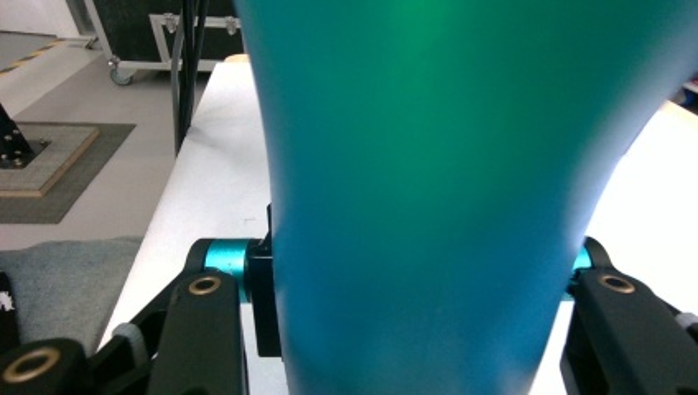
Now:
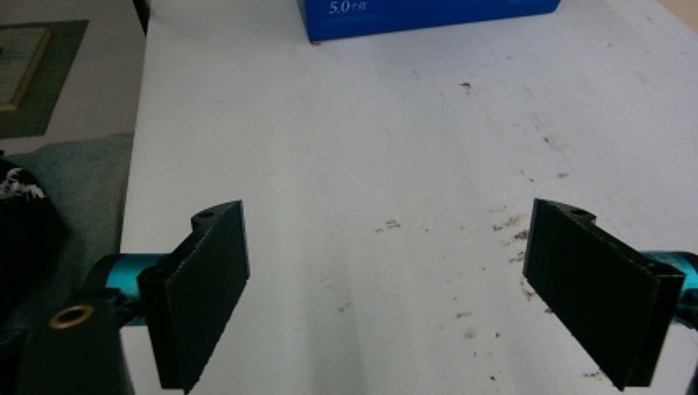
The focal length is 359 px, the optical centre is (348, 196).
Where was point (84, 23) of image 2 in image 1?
[131, 127]
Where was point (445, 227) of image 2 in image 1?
out of view
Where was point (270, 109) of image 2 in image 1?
hidden
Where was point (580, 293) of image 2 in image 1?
on the gripper
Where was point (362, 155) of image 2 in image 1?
hidden
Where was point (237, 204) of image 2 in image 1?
on the gripper
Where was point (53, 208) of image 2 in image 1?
[17, 324]
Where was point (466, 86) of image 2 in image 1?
hidden
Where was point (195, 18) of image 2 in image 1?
[237, 129]
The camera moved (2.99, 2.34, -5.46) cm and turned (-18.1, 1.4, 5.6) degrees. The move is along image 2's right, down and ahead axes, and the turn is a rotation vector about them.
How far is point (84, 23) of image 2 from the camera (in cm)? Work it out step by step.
In image 1: (131, 127)
Lens distortion: small
Corrected for the turn = (131, 127) rotated by (18.1, -1.4, -5.6) degrees = (81, 21)
Shift in x = 81 - 84 = -3 px, too small to triangulate
Estimated depth: about 143.9 cm
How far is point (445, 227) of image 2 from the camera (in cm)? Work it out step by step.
In image 1: out of view, so can't triangulate
Estimated depth: about 22.5 cm
